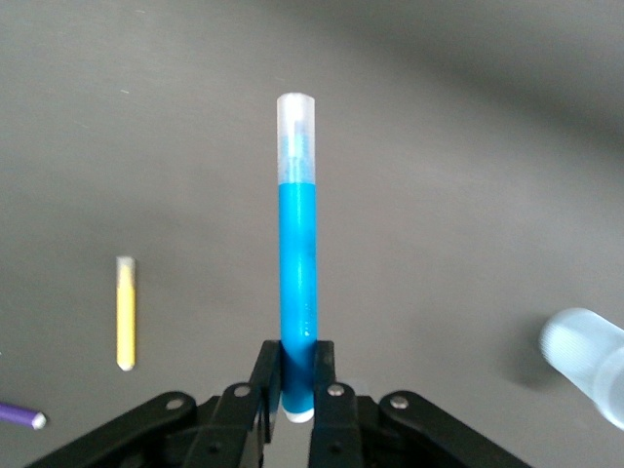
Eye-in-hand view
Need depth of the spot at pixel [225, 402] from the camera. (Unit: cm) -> Roughly 11.2 centimetres
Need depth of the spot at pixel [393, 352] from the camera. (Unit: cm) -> Roughly 44.9 centimetres
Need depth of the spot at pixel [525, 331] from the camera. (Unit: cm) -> Roughly 44.6 centimetres
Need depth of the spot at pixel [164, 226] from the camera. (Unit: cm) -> Roughly 42.3 centimetres
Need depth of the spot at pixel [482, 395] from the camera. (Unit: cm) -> Roughly 45.9 centimetres
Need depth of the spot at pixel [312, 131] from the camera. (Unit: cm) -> Roughly 15.4 centimetres
